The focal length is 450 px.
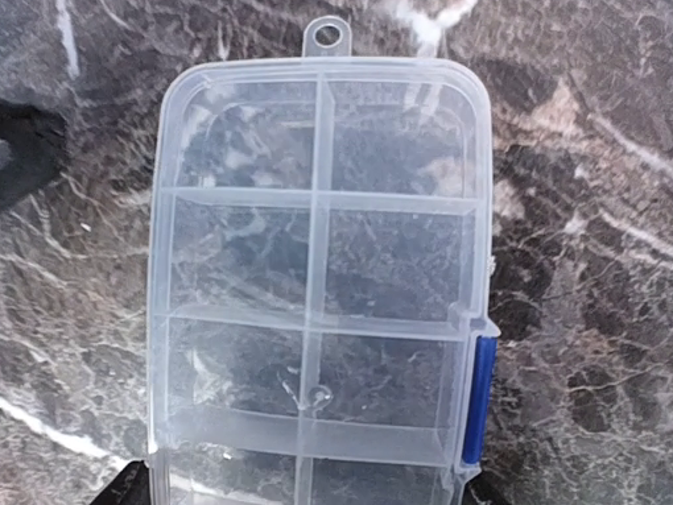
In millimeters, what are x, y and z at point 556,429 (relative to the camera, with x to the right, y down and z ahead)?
(59, 46, 104)

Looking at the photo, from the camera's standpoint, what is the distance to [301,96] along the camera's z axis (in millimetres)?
90

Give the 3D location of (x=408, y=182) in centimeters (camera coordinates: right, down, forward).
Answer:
(1.4, -1.4, 8.8)

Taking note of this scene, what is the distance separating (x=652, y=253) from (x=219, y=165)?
11.2cm

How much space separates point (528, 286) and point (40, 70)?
172 mm

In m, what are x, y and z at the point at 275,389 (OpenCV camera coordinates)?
(-0.012, 0.028, 0.089)

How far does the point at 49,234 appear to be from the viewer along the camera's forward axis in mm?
126

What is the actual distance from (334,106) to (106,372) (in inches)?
4.01

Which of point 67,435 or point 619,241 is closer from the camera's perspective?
point 619,241

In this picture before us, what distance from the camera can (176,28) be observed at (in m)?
0.121

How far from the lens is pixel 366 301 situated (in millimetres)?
87

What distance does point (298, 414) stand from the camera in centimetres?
8.7

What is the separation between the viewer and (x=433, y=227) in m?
0.087

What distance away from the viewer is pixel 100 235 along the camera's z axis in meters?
0.123

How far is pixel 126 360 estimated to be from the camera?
0.397 ft

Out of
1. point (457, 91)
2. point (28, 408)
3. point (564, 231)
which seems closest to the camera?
point (457, 91)

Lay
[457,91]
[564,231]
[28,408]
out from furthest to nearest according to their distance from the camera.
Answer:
[28,408] → [564,231] → [457,91]

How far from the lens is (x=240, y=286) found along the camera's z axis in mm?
90

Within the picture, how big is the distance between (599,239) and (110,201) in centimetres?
13.8

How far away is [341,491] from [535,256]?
7.2cm

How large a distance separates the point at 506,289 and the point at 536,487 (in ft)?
0.184
